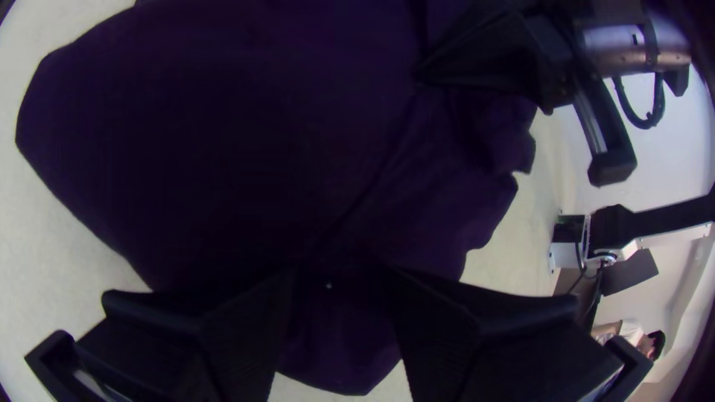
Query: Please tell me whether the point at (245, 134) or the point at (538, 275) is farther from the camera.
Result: The point at (538, 275)
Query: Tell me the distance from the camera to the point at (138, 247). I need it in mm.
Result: Roughly 73 mm
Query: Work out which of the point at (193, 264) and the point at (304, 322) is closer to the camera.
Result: The point at (193, 264)
